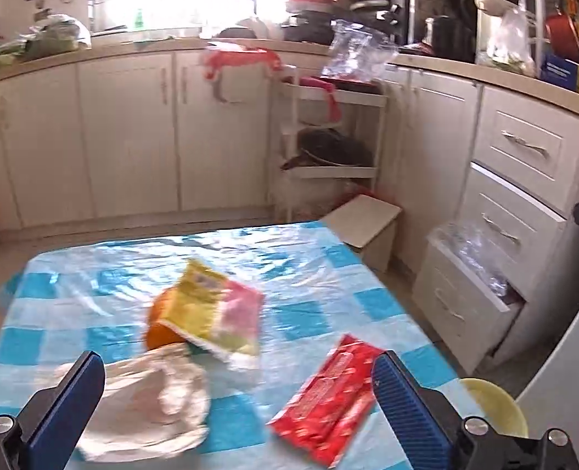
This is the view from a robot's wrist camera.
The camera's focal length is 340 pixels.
**Question:** What distance separates the spot at pixel (249, 191) from the camera, in inches?
**Answer:** 55.2 inches, roughly.

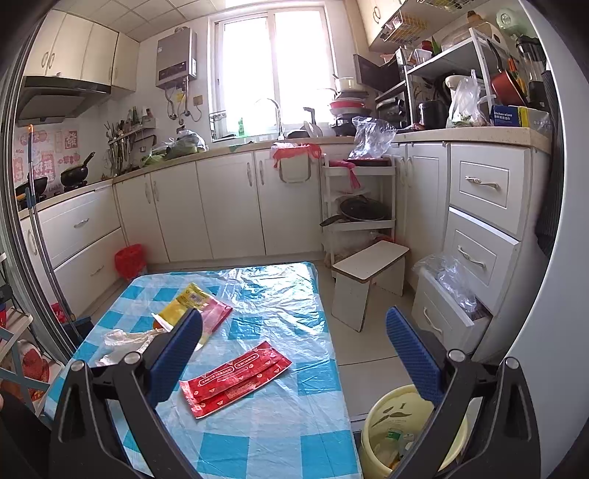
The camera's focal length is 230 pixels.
**Question:** What distance separates the spot at pixel (249, 245) from the camera, in inches?
**Answer:** 56.2 inches, roughly.

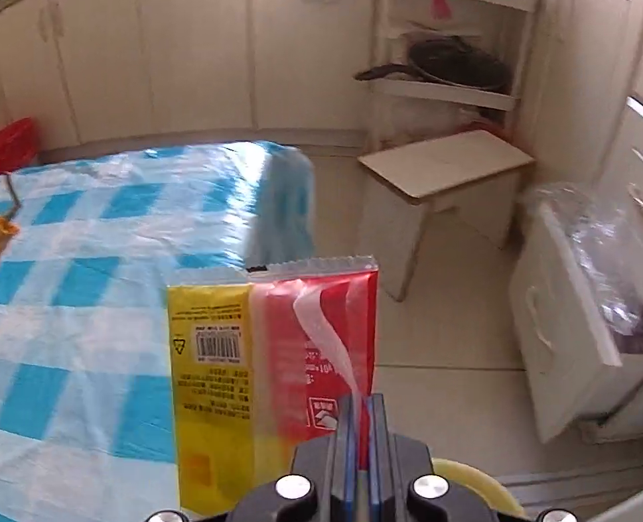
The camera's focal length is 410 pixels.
**Question:** What distance separates the spot at pixel (314, 397) from the camera, in inches?
**Answer:** 4.9 inches, roughly.

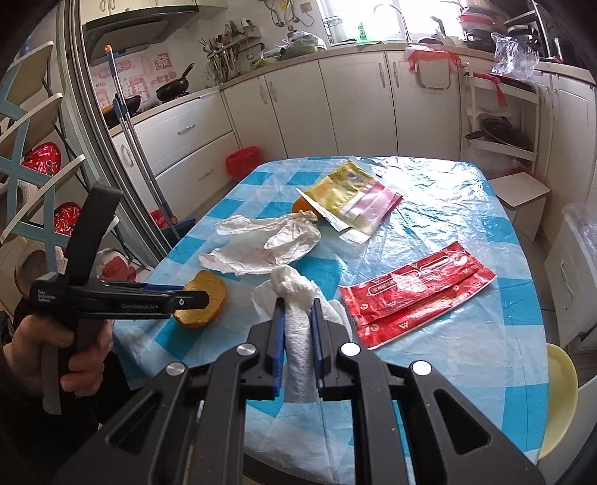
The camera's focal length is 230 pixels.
**Question:** What distance separates the spot at pixel (360, 146) from the camera, in inches?
**Answer:** 47.4 inches, roughly.

